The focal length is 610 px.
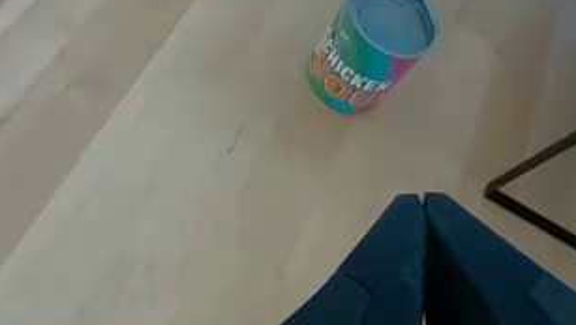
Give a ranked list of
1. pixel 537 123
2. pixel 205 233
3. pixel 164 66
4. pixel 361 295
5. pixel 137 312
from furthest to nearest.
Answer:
1. pixel 537 123
2. pixel 164 66
3. pixel 205 233
4. pixel 137 312
5. pixel 361 295

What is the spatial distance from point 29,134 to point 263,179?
142 millimetres

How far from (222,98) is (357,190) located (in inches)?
4.41

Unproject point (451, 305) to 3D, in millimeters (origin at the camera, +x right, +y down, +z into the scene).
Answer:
(22, 19, 80)

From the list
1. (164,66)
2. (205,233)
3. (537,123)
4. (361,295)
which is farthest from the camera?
(537,123)

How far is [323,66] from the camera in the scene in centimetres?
41.8

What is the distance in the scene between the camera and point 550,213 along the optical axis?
466 mm

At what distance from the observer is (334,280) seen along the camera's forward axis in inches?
2.85

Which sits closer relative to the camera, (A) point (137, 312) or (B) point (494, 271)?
(B) point (494, 271)

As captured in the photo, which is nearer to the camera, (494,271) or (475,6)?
(494,271)

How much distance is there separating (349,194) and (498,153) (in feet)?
0.455

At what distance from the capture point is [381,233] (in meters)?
0.087

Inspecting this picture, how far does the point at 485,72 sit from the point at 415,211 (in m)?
0.440

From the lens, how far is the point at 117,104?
0.396m

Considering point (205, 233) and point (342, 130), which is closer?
point (205, 233)

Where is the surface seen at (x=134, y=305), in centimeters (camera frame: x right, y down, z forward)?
(-8.4, 7.8, 35.6)

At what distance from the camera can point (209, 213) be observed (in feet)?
1.271

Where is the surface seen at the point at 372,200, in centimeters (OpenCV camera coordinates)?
(6.0, 2.6, 42.4)

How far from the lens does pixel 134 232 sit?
0.371 metres

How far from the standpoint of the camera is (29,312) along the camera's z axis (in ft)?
1.118

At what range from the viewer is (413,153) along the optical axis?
44.9 centimetres

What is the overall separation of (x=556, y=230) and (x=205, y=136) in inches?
10.92

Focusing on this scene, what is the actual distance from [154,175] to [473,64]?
28.0 cm
